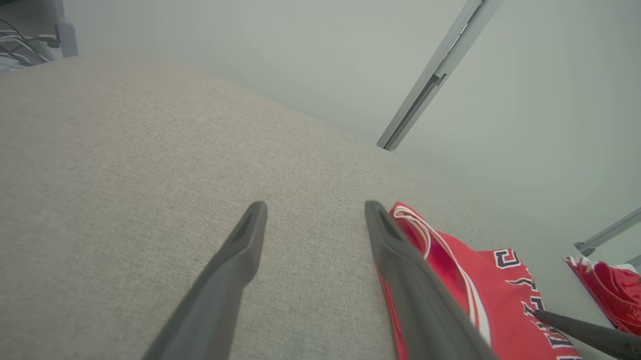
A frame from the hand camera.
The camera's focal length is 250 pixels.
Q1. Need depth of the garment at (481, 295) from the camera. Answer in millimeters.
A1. 238 mm.

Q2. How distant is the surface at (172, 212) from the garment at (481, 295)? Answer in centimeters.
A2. 29.4 cm.

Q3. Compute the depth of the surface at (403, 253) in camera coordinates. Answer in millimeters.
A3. 76 mm.

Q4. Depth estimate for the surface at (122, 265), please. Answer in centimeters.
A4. 15.9 cm.

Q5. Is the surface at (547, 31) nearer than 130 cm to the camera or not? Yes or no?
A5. Yes.

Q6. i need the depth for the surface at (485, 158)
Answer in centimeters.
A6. 82.5 cm.

